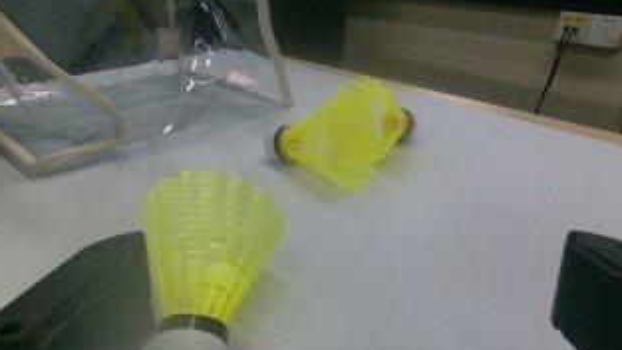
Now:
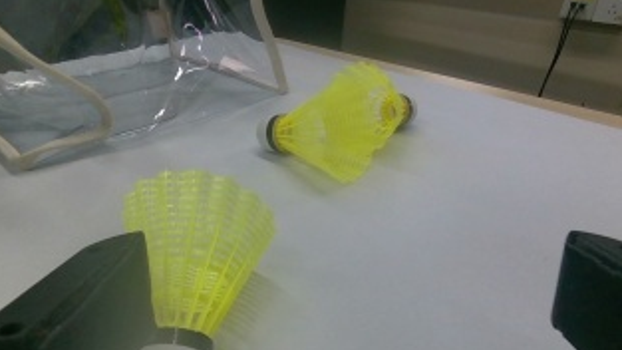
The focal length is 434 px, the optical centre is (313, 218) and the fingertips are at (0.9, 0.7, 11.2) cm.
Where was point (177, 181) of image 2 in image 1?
[196, 180]
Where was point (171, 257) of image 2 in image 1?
[190, 250]
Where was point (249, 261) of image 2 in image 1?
[261, 256]
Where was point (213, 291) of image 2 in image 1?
[229, 282]
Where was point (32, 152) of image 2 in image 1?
[48, 158]
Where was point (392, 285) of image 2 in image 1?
[395, 284]
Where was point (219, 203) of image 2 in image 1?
[235, 201]
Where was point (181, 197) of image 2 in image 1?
[200, 195]
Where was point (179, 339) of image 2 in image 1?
[197, 324]
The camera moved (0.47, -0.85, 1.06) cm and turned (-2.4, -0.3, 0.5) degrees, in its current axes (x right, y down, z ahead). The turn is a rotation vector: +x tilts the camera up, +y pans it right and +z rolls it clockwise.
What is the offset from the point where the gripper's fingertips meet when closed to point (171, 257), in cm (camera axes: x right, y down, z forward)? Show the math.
Same point in image 1: (190, 250)
Lens distortion: small
With the camera's turn undone = (190, 250) rotated by (2.4, 0.3, -0.5) degrees = (193, 233)
Shift in y = 233 − 257 = -24 px
Pixels from centre = 233 − 218 = 15 px
Depth = (focal length × move down − pixels from centre × move ahead) / shift = (434 × (-0.85) − 15 × 1.06) / (-24) = (-368.9 − 15.9) / (-24) = -384.8 / (-24) = 16.0 cm
Right of the camera = (x − centre x) × depth / focal length = (171 − 313) × 16.0 / 434 = -5.2 cm
Down from the camera = (y − centre y) × depth / focal length = (257 − 218) × 16.0 / 434 = 1.4 cm
From the fingertips = (right, down, depth) − fingertips = (-5.2, 1.4, 16.0) − (0.9, 0.7, 11.2) = (-6.1, 0.7, 4.8) cm
Between the fingers? no
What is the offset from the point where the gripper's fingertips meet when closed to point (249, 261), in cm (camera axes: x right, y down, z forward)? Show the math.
Same point in image 1: (261, 256)
Lens distortion: small
With the camera's turn undone = (261, 256) rotated by (2.4, 0.3, -0.5) degrees = (264, 238)
Shift in y = 238 − 261 = -23 px
Pixels from centre = 238 − 218 = 20 px
Depth = (focal length × move down − pixels from centre × move ahead) / shift = (434 × (-0.85) − 20 × 1.06) / (-23) = (-368.9 − 21.2) / (-23) = -390.1 / (-23) = 17.0 cm
Right of the camera = (x − centre x) × depth / focal length = (249 − 313) × 17.0 / 434 = -2.5 cm
Down from the camera = (y − centre y) × depth / focal length = (261 − 218) × 17.0 / 434 = 1.7 cm
From the fingertips = (right, down, depth) − fingertips = (-2.5, 1.7, 17.0) − (0.9, 0.7, 11.2) = (-3.4, 1.0, 5.8) cm
Between the fingers? no
